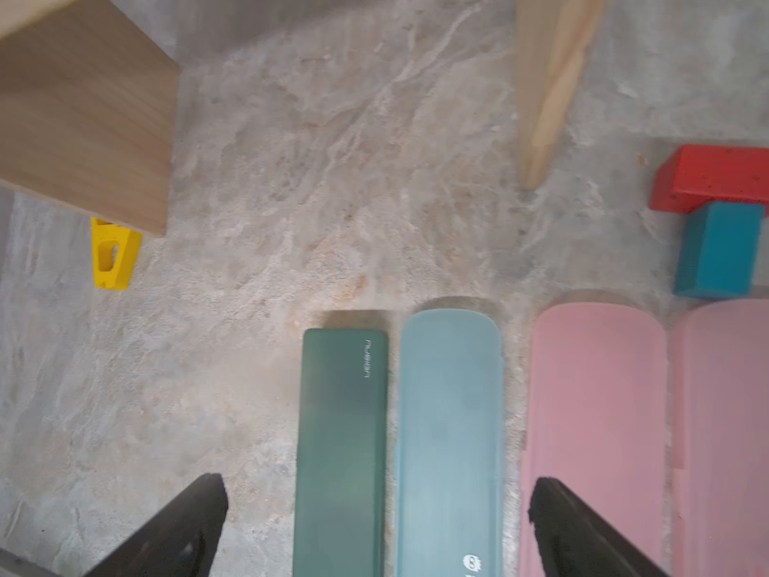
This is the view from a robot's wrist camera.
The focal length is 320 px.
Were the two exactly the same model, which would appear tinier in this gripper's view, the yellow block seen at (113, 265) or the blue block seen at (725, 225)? the yellow block
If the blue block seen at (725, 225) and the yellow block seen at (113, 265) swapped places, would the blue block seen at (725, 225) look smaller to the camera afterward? yes
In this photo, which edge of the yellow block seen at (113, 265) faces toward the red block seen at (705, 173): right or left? right
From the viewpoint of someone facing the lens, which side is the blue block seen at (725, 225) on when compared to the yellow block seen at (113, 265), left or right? left
